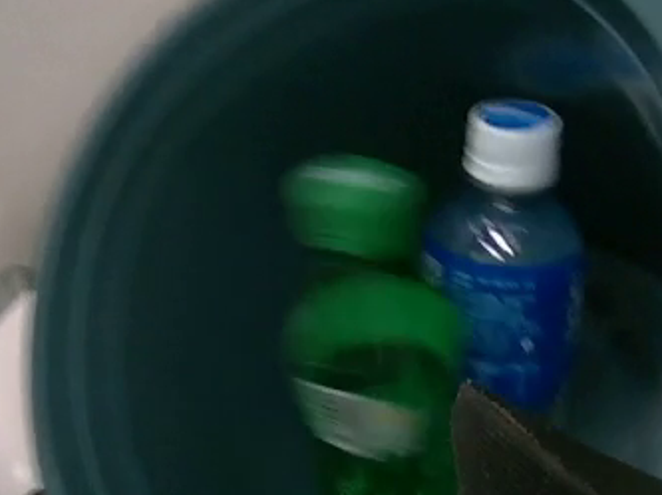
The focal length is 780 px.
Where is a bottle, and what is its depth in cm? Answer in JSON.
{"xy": [503, 253], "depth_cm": 28.1}
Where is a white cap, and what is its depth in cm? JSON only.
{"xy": [513, 134], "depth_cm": 26.7}
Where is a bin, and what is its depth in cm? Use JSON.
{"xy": [412, 8], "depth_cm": 25.4}
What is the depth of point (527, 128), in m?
0.266
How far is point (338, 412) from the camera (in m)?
0.287
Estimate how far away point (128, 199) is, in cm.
30.0
